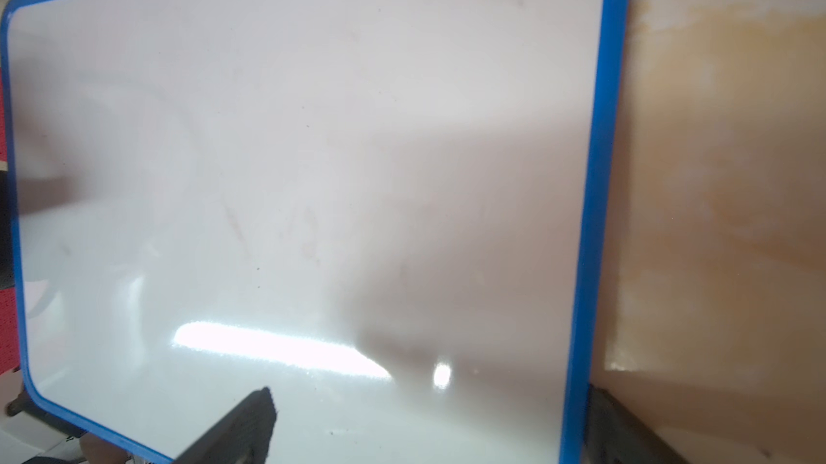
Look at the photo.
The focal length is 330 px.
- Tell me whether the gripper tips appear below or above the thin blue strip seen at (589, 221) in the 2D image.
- The gripper tips appear below the thin blue strip seen at (589, 221) in the 2D image.
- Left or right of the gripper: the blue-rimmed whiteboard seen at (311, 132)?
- In the photo, the blue-rimmed whiteboard seen at (311, 132) is found to the left of the gripper.
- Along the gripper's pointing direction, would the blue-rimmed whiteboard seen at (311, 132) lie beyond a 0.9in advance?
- yep
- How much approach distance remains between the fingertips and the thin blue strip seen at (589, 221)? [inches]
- In the gripper's forward direction, the gap from the tips to the thin blue strip seen at (589, 221) measures 0.8in.
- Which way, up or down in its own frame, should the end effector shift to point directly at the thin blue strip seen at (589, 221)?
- In the gripper frame, the vertical direction toward the thin blue strip seen at (589, 221) is up.
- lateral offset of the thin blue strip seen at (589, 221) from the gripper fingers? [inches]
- Relative to the jaws, the side-to-side position of the thin blue strip seen at (589, 221) is 1.8in right.
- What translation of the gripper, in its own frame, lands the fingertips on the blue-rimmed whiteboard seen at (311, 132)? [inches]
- In the end effector's own frame, reaching the blue-rimmed whiteboard seen at (311, 132) takes a move of 1.6in left, 2.5in up and 2.2in forward.
